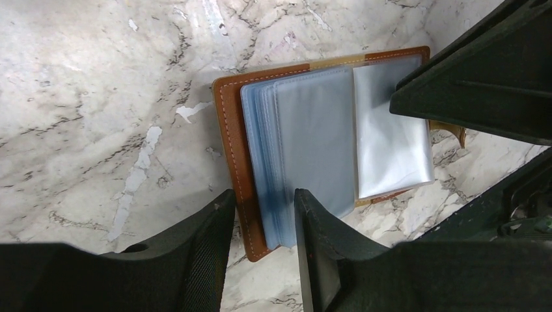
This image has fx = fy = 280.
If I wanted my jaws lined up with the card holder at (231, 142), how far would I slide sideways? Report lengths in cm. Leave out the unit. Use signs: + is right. -1.7
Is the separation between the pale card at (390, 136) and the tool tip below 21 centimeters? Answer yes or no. yes
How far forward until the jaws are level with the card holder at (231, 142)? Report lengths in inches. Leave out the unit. 0.8
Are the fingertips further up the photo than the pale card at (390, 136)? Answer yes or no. no
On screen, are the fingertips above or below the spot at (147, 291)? above
